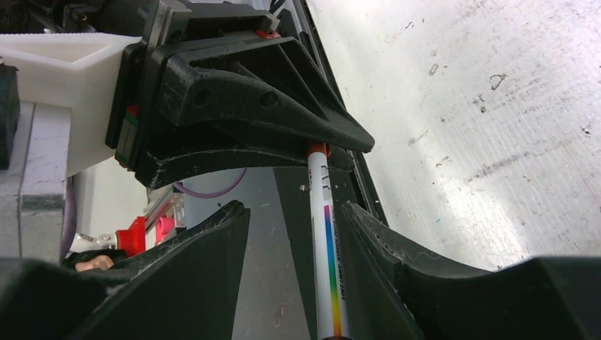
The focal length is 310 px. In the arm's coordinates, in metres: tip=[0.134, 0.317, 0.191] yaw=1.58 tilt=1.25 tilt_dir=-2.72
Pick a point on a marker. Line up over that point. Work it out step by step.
Marker: at (330, 294)
Going straight down, the gripper lands at: (458, 214)
Error right in the picture: about 0.039 m (as if seen from straight overhead; perspective puts the point's pixel left of the landing spot)
Error up in the picture: about -0.031 m
Picture right, in the arm's axes = (cos(yaw), sin(yaw)) = (cos(1.58), sin(1.58)) = (-0.009, 1.000)
Picture up, in the arm's axes = (-sin(yaw), cos(yaw)) = (-1.000, -0.009)
Move = error right * picture right + error up * picture up = 0.039 * (-0.009, 1.000) + (-0.031) * (-1.000, -0.009) = (0.031, 0.039) m
Target = tip + move = (0.134, 0.317) + (0.031, 0.039) = (0.165, 0.356) m
Length of the move = sqrt(0.031^2 + 0.039^2) = 0.050 m
Lined up already (within 0.02 m)? 0.050 >= 0.02, so no
